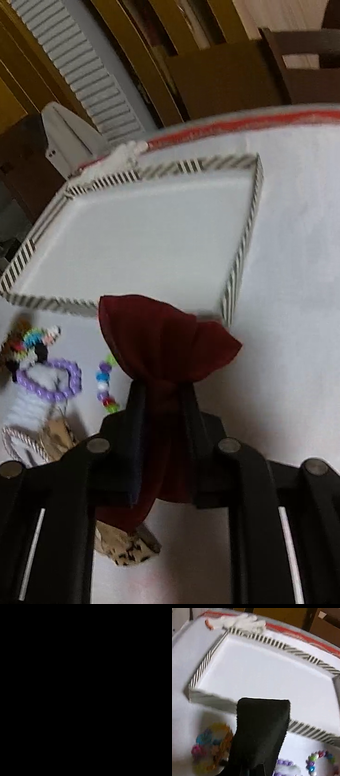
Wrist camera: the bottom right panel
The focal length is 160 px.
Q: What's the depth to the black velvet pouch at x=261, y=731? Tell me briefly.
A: Maybe 0.124m.
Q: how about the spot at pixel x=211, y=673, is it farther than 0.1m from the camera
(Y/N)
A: Y
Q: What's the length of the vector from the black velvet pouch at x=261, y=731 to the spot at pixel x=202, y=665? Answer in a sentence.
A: I'd say 0.183m.
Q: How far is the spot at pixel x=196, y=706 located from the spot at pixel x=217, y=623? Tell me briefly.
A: roughly 0.296m
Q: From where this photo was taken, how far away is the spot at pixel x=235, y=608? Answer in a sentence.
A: I'd estimate 0.978m.
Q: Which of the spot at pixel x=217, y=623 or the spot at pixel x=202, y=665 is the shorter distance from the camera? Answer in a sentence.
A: The closer one is the spot at pixel x=202, y=665.
